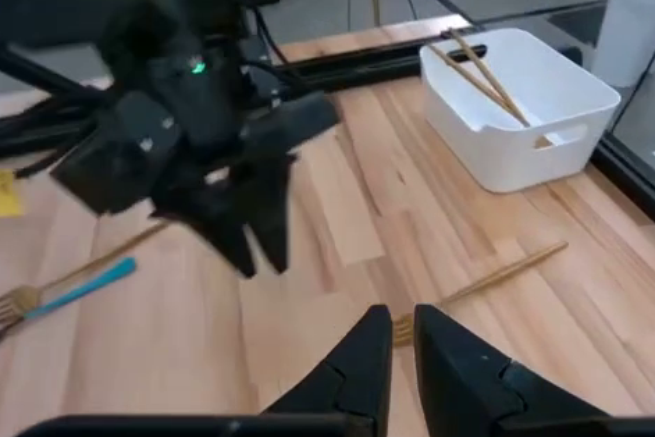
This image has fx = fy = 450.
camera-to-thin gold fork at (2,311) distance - 384 mm.
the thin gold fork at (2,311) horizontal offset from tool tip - 324 mm left.
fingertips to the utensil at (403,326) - 247 mm.
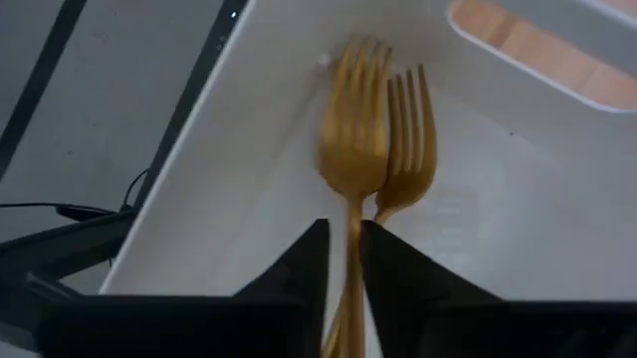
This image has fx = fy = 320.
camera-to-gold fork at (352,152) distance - 118 mm.
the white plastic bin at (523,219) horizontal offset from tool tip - 81 mm right.
